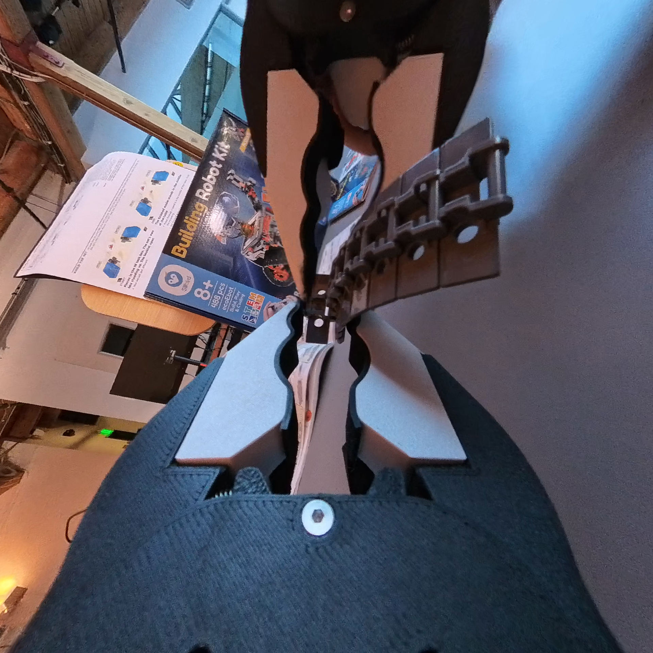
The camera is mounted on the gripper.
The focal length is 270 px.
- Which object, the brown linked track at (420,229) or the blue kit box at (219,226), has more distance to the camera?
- The blue kit box, it's more distant.
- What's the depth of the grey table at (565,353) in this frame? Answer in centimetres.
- It's about 11.7 cm away.
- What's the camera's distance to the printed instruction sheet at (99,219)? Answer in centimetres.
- That's 49.9 cm.
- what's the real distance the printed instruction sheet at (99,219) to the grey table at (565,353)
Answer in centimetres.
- Roughly 67.5 cm in a straight line.
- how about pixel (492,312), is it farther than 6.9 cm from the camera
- Yes.
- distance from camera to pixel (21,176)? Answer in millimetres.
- Roughly 3156 mm from the viewpoint.
